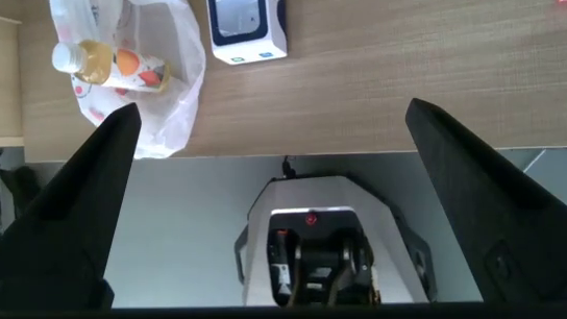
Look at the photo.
Q: Can you tell me if the bottle is too wide for a gripper that opens to 10 centimeters? Yes or no?
A: no
Q: To get to the bag at (x=119, y=5), does the bottle need to travel up or down in the frame?
A: up
